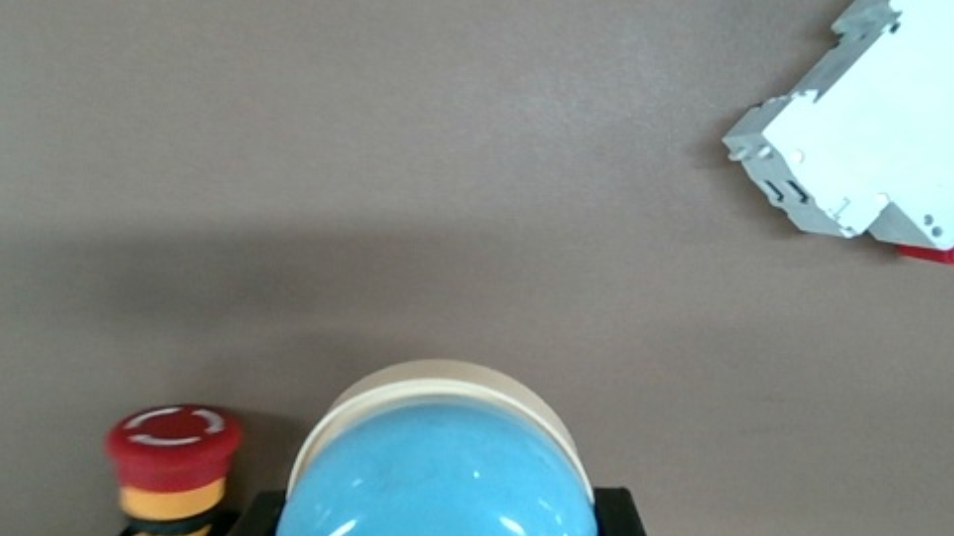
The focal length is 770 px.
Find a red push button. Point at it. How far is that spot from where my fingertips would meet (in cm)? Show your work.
Where the fingertips would meet: at (441, 523), depth ≈ 16.4 cm
Red push button: at (173, 447), depth ≈ 22.3 cm
Forward = object depth - fingertip depth = 22.3 - 16.4 = 5.9 cm
Right of the fingertips ≈ -8.2 cm
Down from the fingertips ≈ 0.0 cm
Distance = √(forward² + right² + down²) = √(5.9² + (-8.2)² + 0.0²) = 10.1 cm
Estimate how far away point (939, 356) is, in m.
0.262
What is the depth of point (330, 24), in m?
0.244
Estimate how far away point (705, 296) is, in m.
0.256
